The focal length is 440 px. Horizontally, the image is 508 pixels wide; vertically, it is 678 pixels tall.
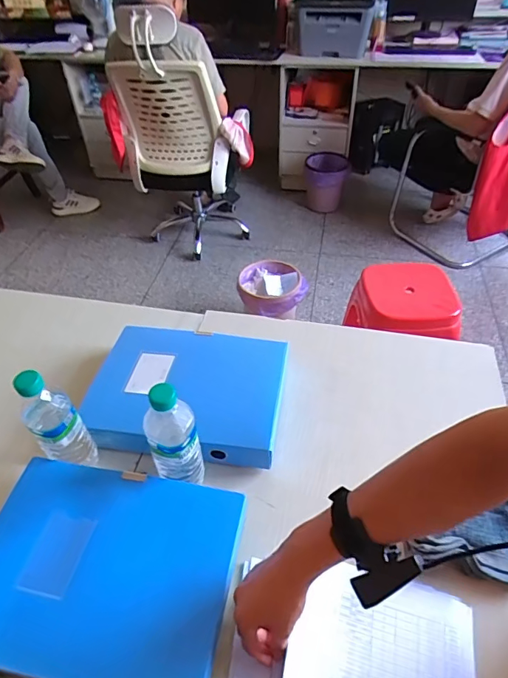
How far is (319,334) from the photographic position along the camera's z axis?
89.5 centimetres

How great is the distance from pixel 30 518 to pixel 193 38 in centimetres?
196.8

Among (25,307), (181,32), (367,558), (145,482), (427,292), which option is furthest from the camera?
(181,32)

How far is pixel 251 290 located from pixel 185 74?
37.23 inches

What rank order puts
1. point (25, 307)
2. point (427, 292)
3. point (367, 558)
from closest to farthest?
1. point (367, 558)
2. point (25, 307)
3. point (427, 292)

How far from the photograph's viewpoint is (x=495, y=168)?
194.2 centimetres

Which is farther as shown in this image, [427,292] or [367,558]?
[427,292]

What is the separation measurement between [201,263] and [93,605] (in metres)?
2.190

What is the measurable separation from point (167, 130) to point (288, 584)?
2.144 metres

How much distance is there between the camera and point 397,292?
1512 mm

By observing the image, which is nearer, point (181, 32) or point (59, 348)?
point (59, 348)

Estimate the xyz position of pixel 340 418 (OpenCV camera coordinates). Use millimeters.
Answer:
(152, 141, 783)

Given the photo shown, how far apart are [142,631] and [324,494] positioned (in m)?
0.323

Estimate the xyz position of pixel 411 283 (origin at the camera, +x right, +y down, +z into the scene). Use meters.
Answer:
(0.543, -0.190, 1.525)

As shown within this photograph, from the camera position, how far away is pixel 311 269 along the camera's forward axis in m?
2.605

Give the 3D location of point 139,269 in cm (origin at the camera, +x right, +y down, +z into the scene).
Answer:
(-65.8, -40.0, 253.6)

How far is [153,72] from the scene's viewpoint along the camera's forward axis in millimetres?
1837

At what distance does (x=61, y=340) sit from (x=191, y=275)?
62.97 inches

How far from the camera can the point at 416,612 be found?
1.777 ft

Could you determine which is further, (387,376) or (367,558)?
(387,376)

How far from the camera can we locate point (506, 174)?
79.55 inches

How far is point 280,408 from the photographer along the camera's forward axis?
2.537ft

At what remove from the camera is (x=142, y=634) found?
49.0 centimetres
